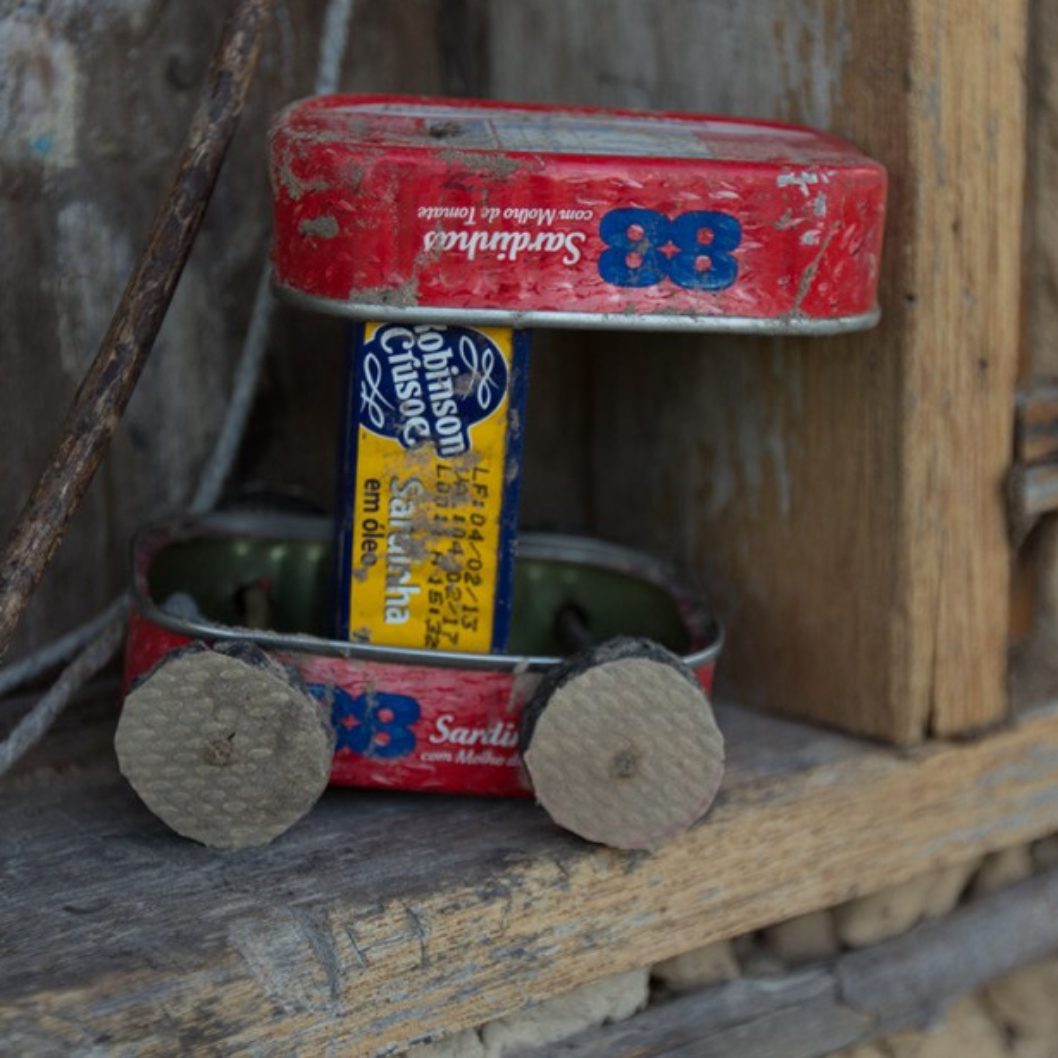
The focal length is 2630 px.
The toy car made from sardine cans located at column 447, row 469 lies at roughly 45.4 centimeters from the camera.
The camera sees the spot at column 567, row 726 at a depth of 43.8 centimeters.
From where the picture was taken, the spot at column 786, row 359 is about 50.4 centimeters away.
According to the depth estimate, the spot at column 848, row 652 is 50.3 centimeters from the camera.
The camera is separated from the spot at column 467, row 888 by 43.6 centimeters.
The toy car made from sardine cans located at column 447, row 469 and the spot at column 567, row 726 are 5.0 centimeters apart.
